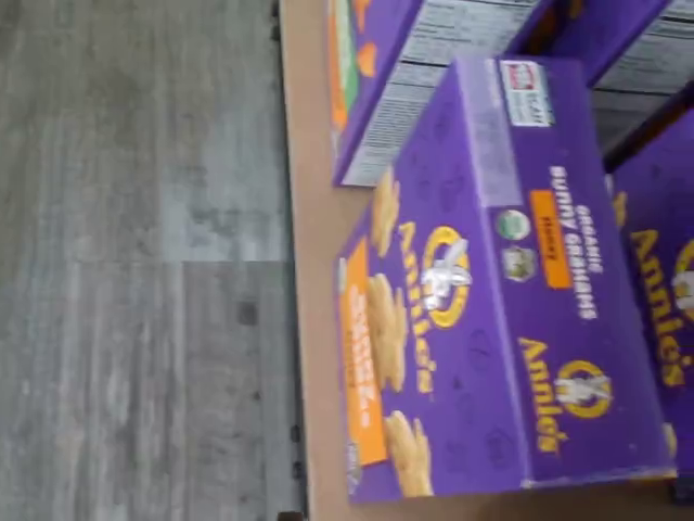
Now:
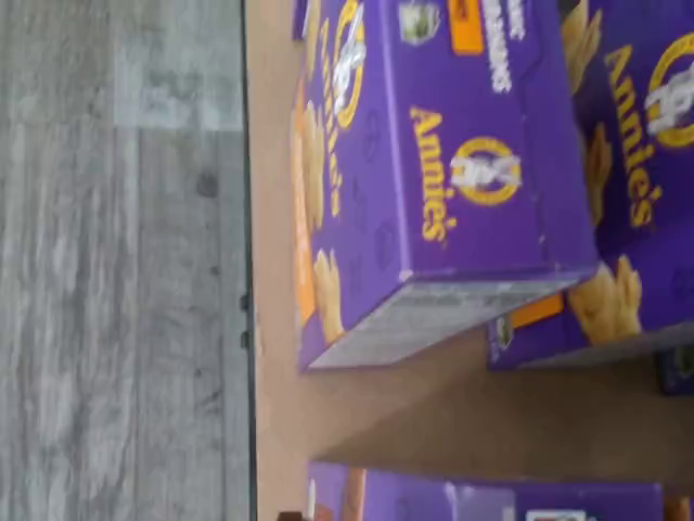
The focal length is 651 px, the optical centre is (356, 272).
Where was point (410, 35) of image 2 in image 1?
[514, 274]
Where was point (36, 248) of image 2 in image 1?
[90, 382]
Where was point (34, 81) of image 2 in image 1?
[87, 223]
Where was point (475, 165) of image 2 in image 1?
[574, 384]
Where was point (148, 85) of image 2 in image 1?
[192, 222]
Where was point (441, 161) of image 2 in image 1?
[549, 382]
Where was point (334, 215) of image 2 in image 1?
[423, 391]
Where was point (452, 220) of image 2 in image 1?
[562, 434]
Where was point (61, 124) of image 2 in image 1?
[113, 262]
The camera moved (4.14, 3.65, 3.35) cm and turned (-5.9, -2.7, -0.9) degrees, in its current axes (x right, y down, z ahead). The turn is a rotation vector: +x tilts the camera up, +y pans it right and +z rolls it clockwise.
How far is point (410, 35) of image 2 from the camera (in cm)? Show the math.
Match in image 1: (514, 274)
Lens distortion: small
Without the rotation = (514, 274) rotated by (5.9, 2.7, 0.9) degrees = (548, 209)
Shift in y = 209 − 35 = 174 px
Pixels from centre = 209 − 272 = -63 px
Depth = (focal length × move down − pixels from centre × move ahead) / shift = (651 × 3.65 − (-63) × 3.35) / 174 = (2376.15 − (-211.05)) / 174 = 2587.2 / 174 = 14.9 cm
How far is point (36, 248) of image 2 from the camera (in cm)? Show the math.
Match in image 1: (90, 382)
Lens distortion: small
Without the rotation = (90, 382) rotated by (5.9, 2.7, 0.9) degrees = (127, 309)
Shift in x = 127 − 36 = 91 px
Pixels from centre = 127 − 356 = -229 px
Depth = (focal length × move right − pixels from centre × move ahead) / shift = (651 × 4.14 − (-229) × 3.35) / 91 = (2695.14 − (-767.15)) / 91 = 3462.29 / 91 = 38.0 cm
